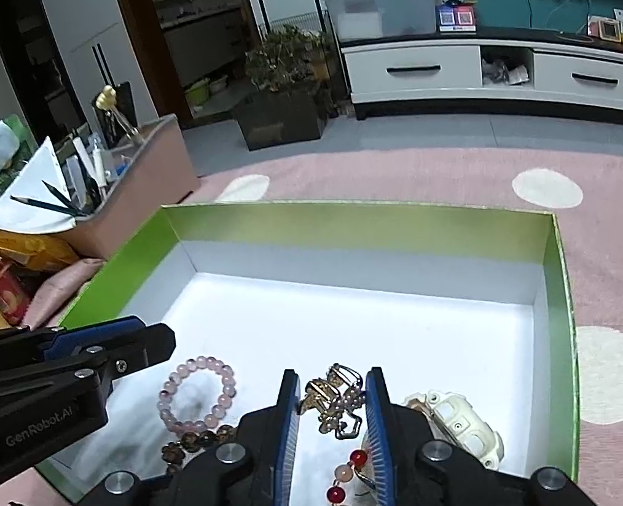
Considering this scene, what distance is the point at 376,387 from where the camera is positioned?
0.103 m

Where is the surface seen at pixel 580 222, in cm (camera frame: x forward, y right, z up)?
(25.9, 22.4, 3.0)

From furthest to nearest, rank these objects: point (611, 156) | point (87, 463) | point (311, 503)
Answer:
point (611, 156) → point (87, 463) → point (311, 503)

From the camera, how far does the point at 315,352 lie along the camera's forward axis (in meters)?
0.228

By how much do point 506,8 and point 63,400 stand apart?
2052 mm

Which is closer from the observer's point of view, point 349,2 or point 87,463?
point 87,463

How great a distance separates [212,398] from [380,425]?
0.517 ft

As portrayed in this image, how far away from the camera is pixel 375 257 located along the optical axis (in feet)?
0.768

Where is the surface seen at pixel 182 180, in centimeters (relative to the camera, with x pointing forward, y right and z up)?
(45.5, -16.3, 9.3)

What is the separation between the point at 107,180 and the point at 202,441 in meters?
0.320

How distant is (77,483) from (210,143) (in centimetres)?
203.6

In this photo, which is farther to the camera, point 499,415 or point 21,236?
point 21,236

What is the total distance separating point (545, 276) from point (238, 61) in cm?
385.1

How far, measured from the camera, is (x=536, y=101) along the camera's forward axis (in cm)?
138.3

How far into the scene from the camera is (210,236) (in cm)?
28.1

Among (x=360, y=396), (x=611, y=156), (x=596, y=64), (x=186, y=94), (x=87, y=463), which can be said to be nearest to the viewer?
(x=360, y=396)

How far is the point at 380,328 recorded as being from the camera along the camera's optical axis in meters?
0.230

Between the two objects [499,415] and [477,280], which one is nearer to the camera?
[499,415]

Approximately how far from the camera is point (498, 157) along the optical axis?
355 mm

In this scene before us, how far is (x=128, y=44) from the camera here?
2.046 metres

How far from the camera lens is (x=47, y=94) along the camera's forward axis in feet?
9.707

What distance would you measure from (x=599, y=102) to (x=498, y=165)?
4.975ft

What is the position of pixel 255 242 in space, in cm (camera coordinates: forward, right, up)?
(26.7, -4.0, 0.8)
